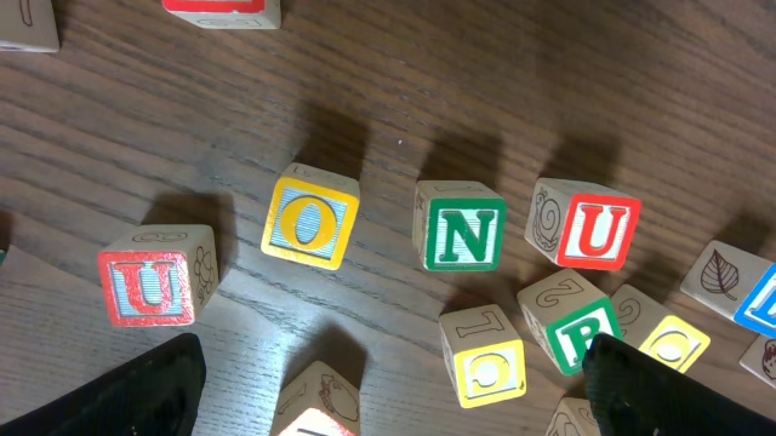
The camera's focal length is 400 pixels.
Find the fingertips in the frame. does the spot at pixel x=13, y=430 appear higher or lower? Lower.
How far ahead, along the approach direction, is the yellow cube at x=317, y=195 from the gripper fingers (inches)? 2.2 inches.
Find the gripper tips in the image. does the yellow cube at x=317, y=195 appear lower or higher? Higher.
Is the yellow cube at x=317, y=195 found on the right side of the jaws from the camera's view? No.
